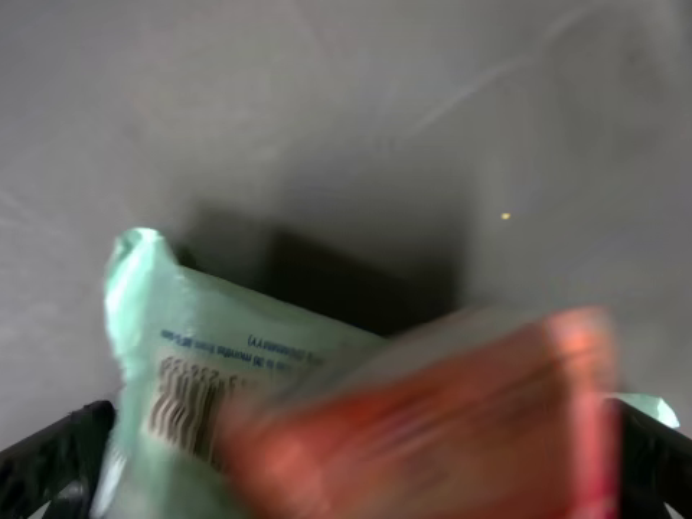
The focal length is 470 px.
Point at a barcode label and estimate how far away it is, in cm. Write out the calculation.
Position in the image: (195, 387)
Endpoints: (179, 447), (206, 366)
Size in pixels = √((206 - 179)² + (447 - 366)²) = 85 px
Actual size ≈ 1.4 cm
Depth = focal length × actual size / size in pixels = 470 × 1.4 / 85 = 7.7 cm
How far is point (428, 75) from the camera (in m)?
0.100
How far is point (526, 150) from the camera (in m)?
0.107
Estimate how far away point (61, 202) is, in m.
0.094
